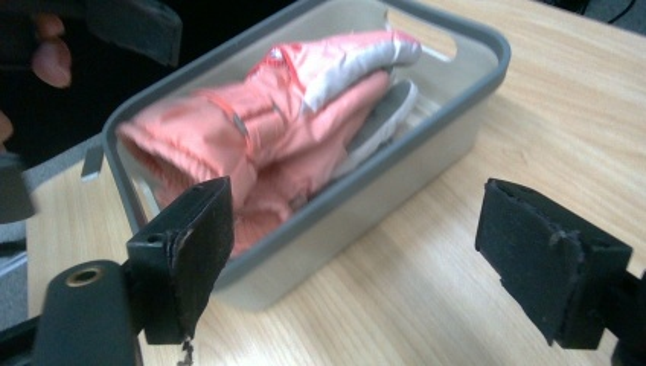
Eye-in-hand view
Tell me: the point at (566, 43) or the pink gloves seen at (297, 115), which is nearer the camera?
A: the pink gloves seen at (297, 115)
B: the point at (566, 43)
A
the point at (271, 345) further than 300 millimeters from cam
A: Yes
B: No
B
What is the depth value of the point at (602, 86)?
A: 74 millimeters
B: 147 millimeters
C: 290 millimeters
C
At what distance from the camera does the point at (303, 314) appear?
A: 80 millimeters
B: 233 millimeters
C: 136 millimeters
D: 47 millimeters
B
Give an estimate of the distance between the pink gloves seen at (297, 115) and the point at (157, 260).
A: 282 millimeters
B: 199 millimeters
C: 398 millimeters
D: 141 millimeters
D
